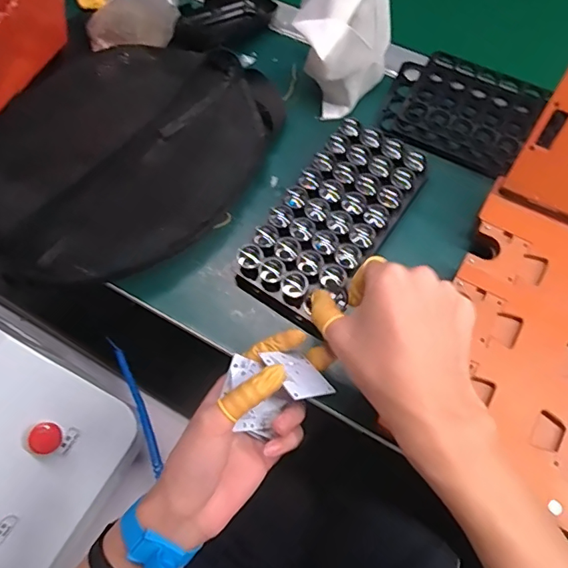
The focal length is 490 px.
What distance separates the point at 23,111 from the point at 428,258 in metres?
0.408

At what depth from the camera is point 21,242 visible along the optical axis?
1.474 ft

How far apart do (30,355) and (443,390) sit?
380 millimetres

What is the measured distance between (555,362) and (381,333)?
0.175m

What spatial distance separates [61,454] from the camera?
0.490 m

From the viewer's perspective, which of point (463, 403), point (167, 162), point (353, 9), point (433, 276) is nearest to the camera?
point (463, 403)

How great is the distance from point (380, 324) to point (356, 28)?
29.0 centimetres

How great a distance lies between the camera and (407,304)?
0.299 metres

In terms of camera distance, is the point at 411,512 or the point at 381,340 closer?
the point at 381,340

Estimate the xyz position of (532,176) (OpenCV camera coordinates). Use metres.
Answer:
(0.208, -0.090, 0.410)

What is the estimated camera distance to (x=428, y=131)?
497 millimetres

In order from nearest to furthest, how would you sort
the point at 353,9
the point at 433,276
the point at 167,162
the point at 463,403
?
the point at 463,403
the point at 433,276
the point at 353,9
the point at 167,162

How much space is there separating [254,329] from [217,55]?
0.276 meters

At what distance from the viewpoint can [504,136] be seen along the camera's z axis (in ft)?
1.560

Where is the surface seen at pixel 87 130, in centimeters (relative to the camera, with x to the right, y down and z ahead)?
(-19.0, -14.9, 47.4)

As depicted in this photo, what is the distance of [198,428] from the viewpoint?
32.7cm

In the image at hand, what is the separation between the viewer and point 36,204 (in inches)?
18.09

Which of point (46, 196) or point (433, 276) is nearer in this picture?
point (433, 276)

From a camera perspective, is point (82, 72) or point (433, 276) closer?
point (433, 276)

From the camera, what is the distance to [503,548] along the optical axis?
0.262 m

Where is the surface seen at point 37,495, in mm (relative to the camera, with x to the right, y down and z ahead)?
(-242, 207, 480)

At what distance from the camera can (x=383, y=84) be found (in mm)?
517

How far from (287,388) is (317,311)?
0.059 m
